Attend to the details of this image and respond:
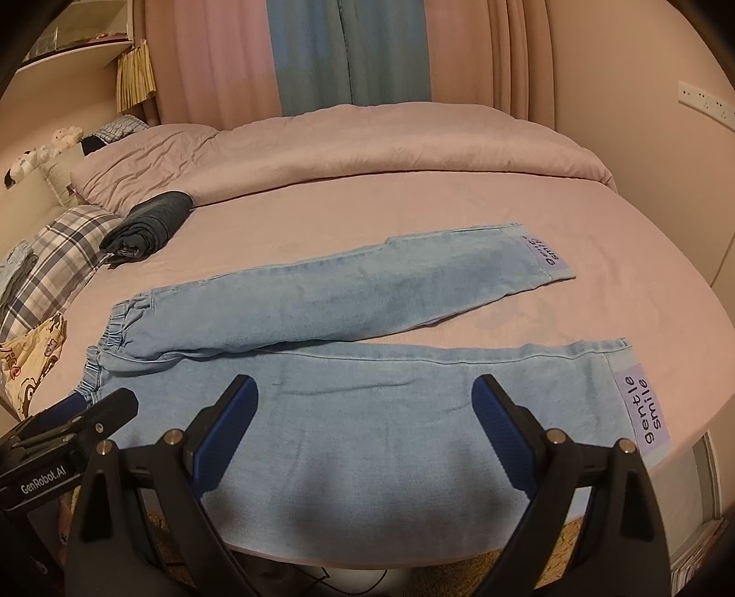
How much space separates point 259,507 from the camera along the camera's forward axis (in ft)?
0.494

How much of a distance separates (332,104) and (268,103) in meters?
0.332

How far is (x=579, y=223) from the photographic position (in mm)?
379

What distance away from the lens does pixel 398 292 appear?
26.0cm

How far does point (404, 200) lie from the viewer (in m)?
0.481

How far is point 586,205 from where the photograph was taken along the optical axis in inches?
16.80

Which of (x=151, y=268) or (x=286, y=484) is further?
(x=151, y=268)

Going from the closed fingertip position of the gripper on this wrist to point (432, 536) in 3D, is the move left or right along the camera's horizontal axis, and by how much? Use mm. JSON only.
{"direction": "right", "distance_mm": 40}

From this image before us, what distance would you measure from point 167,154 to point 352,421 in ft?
3.883

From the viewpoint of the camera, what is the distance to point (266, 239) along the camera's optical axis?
0.437 metres

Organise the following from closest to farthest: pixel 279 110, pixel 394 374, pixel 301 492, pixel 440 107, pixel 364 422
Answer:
pixel 301 492 < pixel 364 422 < pixel 394 374 < pixel 440 107 < pixel 279 110

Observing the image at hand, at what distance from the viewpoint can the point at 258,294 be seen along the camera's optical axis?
27.8cm

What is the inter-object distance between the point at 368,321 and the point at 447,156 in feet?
1.611

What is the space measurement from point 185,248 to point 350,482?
51.7cm

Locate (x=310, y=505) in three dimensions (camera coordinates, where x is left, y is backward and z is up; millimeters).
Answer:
(41, -153, -141)

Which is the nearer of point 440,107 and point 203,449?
point 203,449

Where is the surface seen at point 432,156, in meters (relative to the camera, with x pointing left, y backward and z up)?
(-0.140, -0.559, 0.323)

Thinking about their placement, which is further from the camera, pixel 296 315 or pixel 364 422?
pixel 296 315

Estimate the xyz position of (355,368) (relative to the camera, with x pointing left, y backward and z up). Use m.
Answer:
(0.011, -0.232, -0.057)

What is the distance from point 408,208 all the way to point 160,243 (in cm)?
53.0

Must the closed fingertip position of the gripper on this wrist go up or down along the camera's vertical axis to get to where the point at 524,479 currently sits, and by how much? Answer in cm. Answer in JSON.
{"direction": "down", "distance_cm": 1.8}

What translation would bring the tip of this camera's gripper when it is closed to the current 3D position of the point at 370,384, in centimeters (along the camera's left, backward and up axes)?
(0.0, -9.1, -3.1)

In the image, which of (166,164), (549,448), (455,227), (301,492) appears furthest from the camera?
(166,164)

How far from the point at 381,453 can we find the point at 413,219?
0.348 metres

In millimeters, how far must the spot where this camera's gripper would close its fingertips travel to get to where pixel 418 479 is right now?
97

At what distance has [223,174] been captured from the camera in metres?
0.594

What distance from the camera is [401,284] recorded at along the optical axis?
0.264 metres
